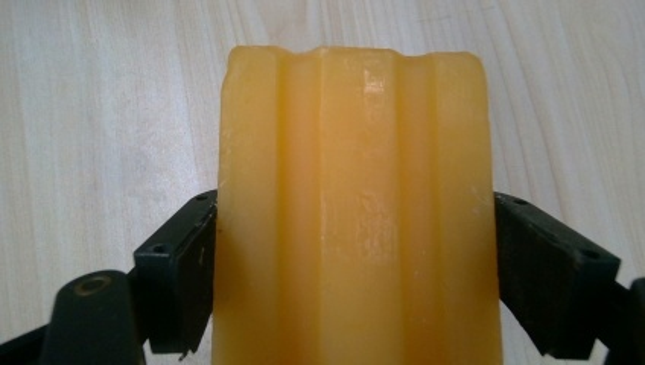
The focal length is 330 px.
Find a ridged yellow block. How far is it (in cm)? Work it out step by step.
Location: (356, 268)
Endpoints: (219, 206), (492, 206)
Size in the image = 492 − 219 = 273 px
Physical size ≈ 6.3 cm
Depth = focal length × physical size ÷ size in the image = 330 × 6.3 ÷ 273 = 7.6 cm
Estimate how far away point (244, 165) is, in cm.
7.8
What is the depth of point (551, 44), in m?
0.18
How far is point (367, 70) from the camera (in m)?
0.08
